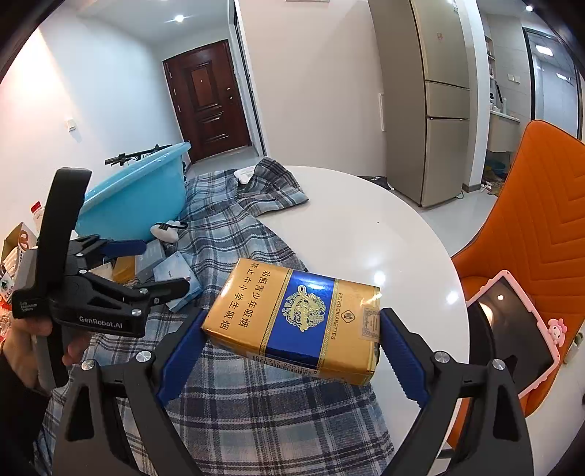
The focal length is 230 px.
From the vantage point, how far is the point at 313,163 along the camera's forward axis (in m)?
1.608

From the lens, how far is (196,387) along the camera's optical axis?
0.141 m

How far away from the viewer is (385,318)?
9.7cm

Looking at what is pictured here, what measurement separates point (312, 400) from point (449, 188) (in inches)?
73.49

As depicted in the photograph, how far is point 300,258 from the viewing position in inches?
9.51

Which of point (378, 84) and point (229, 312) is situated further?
point (378, 84)

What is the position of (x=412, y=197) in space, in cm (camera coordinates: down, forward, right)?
(-38.5, 153.8, 93.1)

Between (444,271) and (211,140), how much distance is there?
4.191 meters

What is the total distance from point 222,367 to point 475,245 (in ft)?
1.974

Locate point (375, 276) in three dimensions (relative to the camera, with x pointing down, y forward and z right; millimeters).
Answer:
(29, 206, 80)

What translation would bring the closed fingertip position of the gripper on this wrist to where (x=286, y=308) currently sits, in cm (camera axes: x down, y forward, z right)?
(-0.7, -2.2, -0.4)

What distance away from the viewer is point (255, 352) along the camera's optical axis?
9.3cm

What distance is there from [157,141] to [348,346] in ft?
10.166

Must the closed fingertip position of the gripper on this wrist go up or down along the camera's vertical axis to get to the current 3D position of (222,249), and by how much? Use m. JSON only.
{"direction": "up", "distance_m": 0.033}

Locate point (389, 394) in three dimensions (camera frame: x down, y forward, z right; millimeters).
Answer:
(102, 120, 67)

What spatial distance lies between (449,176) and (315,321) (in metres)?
1.814

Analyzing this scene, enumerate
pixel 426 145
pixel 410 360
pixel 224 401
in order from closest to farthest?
1. pixel 410 360
2. pixel 224 401
3. pixel 426 145

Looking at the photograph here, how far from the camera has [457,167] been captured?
131.1 centimetres

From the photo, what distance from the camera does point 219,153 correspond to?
12.259 feet

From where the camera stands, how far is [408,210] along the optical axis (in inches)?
10.98

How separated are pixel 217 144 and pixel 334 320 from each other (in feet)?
13.821

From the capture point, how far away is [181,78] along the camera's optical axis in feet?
8.796

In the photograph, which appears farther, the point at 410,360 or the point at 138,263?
the point at 138,263

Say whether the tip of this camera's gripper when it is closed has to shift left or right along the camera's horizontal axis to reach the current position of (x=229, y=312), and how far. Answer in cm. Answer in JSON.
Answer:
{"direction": "left", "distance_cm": 3.2}

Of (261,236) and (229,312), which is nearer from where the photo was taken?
(229,312)

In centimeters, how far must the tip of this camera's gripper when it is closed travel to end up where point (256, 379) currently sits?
6.9

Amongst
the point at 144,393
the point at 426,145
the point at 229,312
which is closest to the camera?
the point at 144,393
